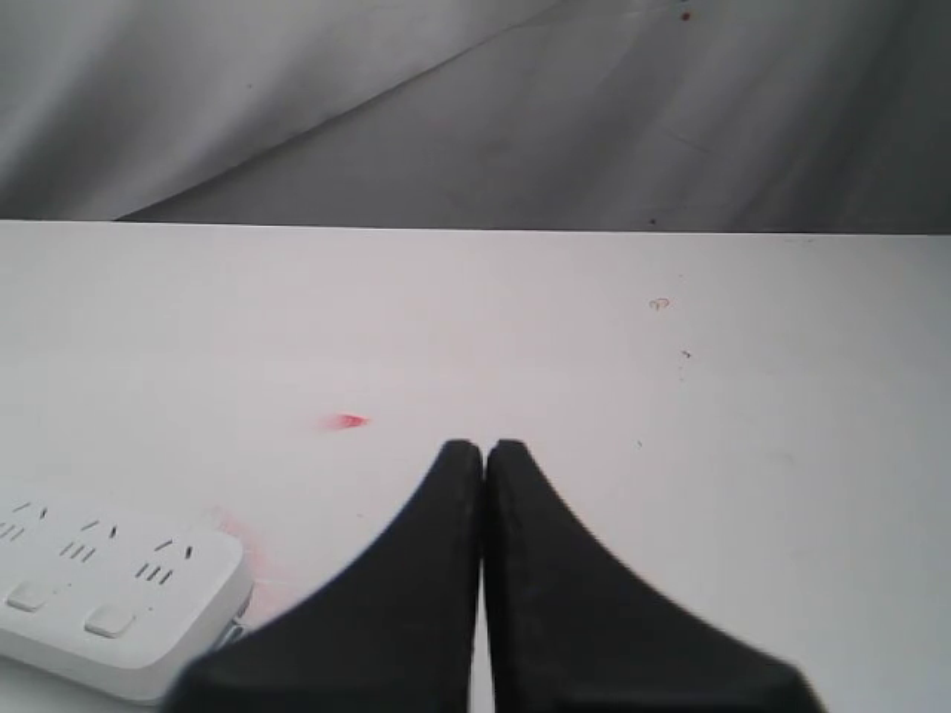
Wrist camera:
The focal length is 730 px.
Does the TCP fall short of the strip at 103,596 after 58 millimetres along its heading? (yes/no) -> yes
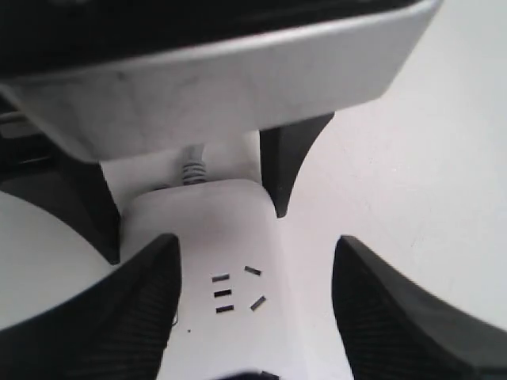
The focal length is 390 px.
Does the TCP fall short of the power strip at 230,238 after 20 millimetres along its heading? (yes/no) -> yes
